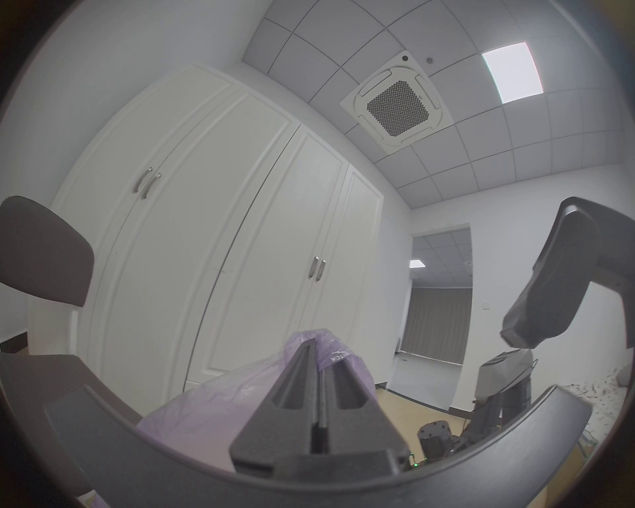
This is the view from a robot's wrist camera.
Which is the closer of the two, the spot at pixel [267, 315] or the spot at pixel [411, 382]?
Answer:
That would be the spot at pixel [267, 315].
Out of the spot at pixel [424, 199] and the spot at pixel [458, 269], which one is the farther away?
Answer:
The spot at pixel [458, 269] is farther.
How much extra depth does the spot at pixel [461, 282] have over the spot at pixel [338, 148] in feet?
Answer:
by 10.0 ft
